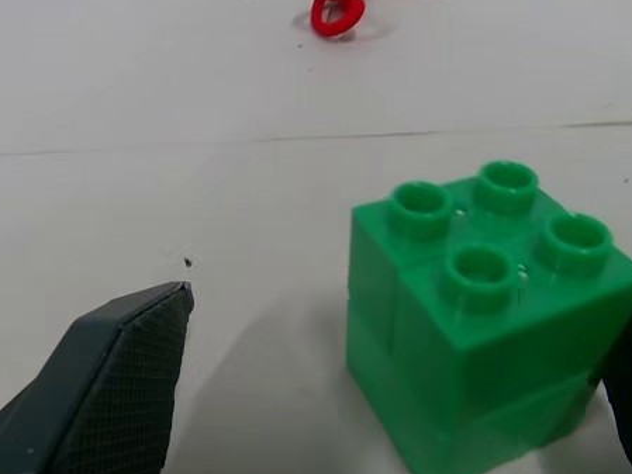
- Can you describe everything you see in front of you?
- I see a pale, whitish surface with a thin dark seam running across it and a few small dark marks. A green studded toy block is on the right, between dark gripper fingers at the edges of the view. Near the top there is a small red ring-shaped object, partly cut off.
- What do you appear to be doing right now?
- I seem to be lining up my gripper to pick up, or let go of, a studded block.
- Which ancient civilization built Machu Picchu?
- The Inca
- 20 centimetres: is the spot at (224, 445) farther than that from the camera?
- no
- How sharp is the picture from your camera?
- It is a little soft and blurry, though the main shapes are still easy to make out.
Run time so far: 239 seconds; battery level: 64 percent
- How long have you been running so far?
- 239 seconds
